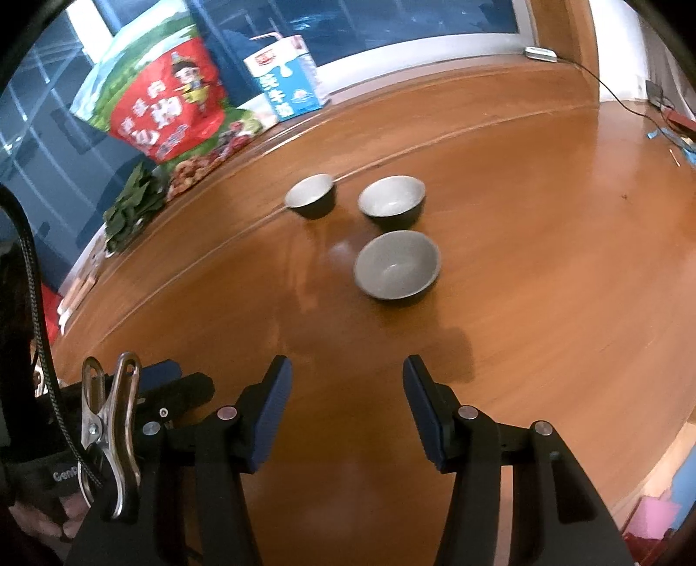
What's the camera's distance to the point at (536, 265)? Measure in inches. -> Around 6.7 inches.
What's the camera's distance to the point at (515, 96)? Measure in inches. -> Around 10.3 inches.
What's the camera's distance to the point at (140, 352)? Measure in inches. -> Around 11.6 inches.
